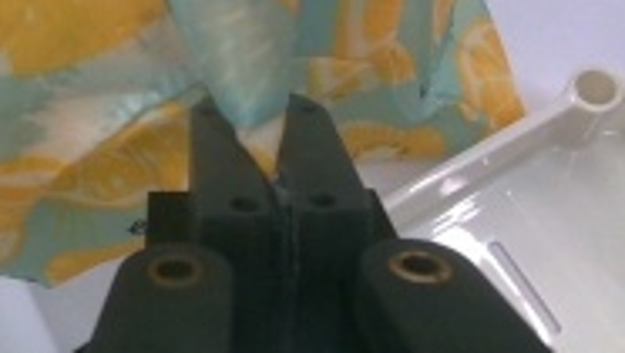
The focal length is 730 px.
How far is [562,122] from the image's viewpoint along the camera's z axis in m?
0.261

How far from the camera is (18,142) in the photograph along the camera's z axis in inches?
4.97

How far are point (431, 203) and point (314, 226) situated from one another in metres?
0.188

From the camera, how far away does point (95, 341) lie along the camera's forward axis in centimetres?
6.2

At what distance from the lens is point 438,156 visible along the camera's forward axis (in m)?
0.272

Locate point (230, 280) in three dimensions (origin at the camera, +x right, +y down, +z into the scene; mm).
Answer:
(-8, 10, 72)

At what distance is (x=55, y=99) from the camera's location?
0.120m

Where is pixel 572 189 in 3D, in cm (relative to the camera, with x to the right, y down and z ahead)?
(9.0, 0.4, 28.0)

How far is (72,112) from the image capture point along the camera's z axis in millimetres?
122

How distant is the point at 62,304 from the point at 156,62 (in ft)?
0.653

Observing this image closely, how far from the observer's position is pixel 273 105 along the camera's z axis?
4.03 inches

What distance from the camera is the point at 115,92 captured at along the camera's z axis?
11.9 cm

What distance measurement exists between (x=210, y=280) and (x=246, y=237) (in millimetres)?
12

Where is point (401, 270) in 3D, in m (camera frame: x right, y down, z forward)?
(0.008, 0.009, 0.075)

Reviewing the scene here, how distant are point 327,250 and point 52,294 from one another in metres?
0.233

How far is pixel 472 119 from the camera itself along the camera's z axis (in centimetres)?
25.4
